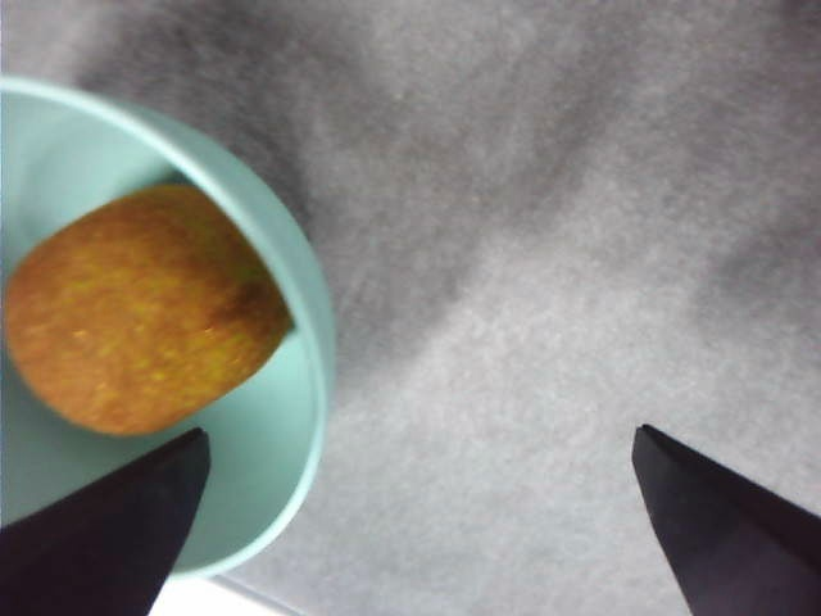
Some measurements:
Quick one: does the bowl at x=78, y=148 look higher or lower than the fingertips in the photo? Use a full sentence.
The bowl at x=78, y=148 is higher in the photo.
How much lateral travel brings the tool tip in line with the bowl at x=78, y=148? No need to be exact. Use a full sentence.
Laterally, the bowl lies away from the gripper tips by 8 centimetres to the left.
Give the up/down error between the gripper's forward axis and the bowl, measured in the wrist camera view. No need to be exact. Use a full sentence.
The end-effector-frame vertical offset from the gripper line to the bowl comes out to 6 centimetres up.
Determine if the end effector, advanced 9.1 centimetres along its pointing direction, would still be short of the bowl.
no
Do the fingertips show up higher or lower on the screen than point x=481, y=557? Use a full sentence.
The fingertips are higher in the image.
